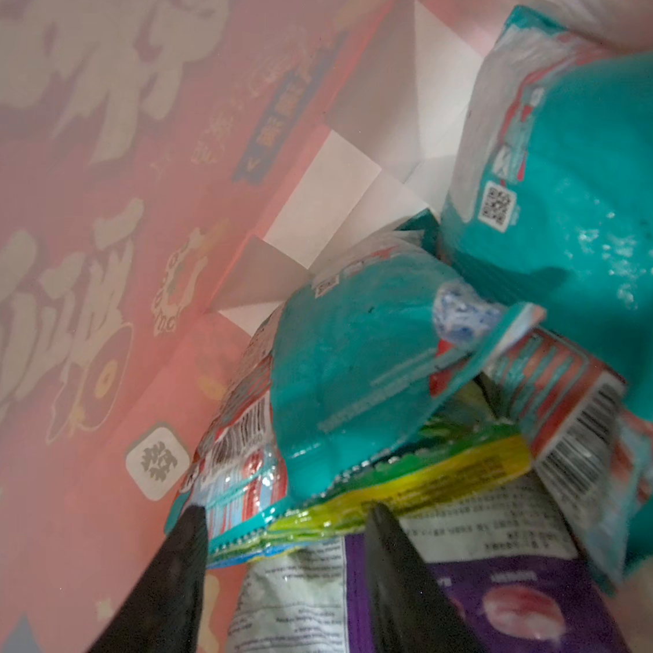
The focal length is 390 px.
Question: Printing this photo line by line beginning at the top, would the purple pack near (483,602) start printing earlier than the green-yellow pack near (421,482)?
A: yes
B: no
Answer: B

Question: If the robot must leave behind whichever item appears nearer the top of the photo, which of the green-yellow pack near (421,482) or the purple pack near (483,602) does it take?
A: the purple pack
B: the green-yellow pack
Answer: A

